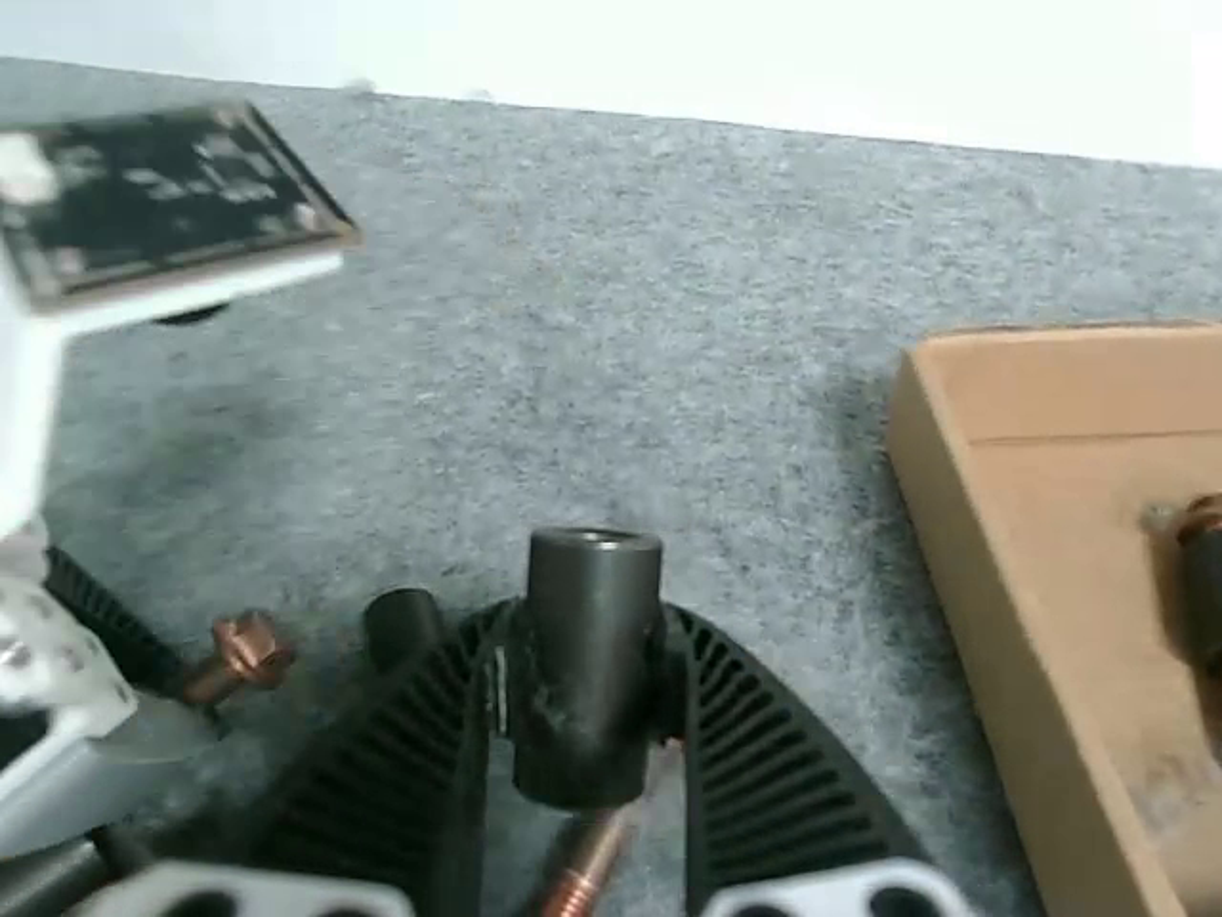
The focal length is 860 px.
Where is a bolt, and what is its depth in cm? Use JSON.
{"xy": [252, 658], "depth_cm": 18.5}
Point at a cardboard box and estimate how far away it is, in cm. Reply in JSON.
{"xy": [1037, 444], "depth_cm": 25.9}
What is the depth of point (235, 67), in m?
0.43
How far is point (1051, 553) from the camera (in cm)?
23.3
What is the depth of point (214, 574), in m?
0.23
